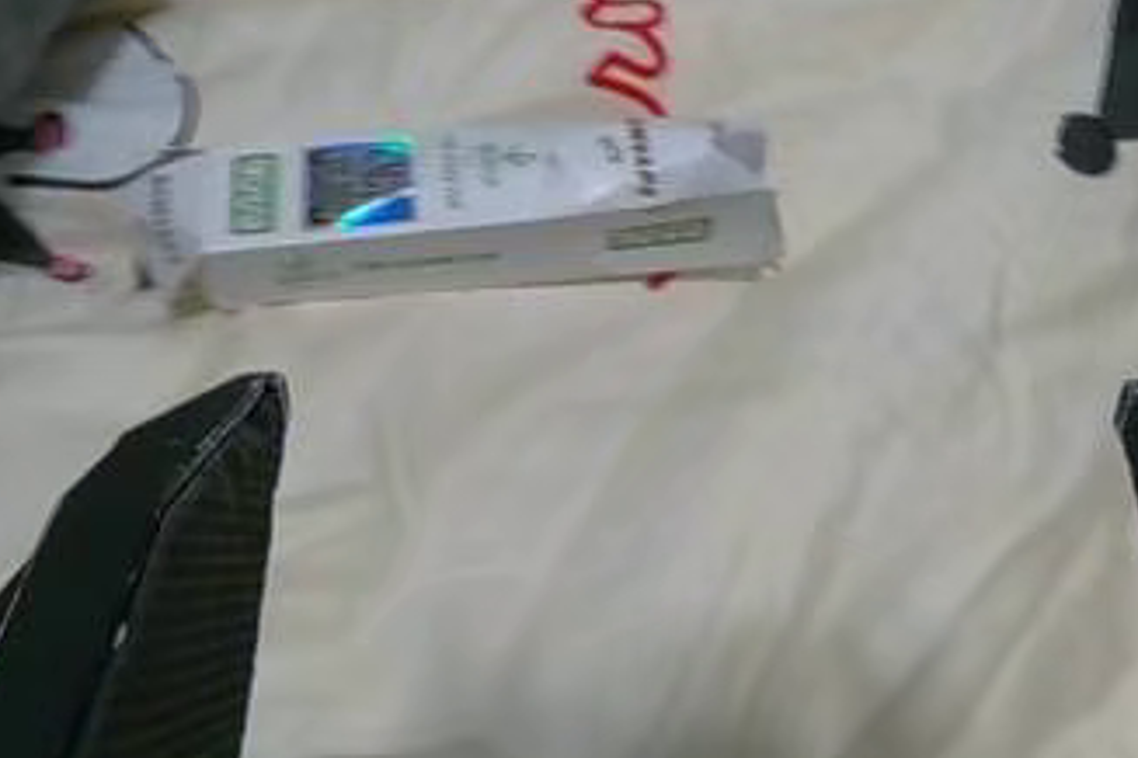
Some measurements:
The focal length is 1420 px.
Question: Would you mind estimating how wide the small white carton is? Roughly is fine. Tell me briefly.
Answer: The small white carton: about 37 millimeters.

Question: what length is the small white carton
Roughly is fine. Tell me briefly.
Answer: Estimated 143 millimeters.

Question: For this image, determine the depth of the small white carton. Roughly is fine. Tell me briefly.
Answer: 312 millimeters from the camera.

